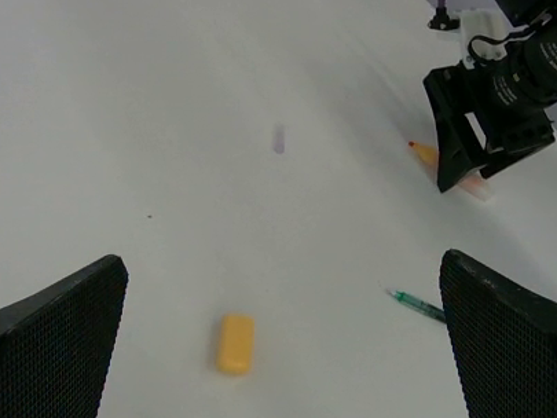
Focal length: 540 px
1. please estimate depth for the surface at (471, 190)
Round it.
About 58 centimetres
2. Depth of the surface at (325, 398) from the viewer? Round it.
About 39 centimetres
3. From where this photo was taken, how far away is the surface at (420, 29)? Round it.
About 76 centimetres
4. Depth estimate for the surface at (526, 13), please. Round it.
About 42 centimetres
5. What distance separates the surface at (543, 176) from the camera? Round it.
About 63 centimetres
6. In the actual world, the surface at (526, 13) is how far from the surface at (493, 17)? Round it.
About 7 centimetres
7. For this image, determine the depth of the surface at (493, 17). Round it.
About 49 centimetres
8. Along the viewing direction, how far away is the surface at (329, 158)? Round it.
About 54 centimetres
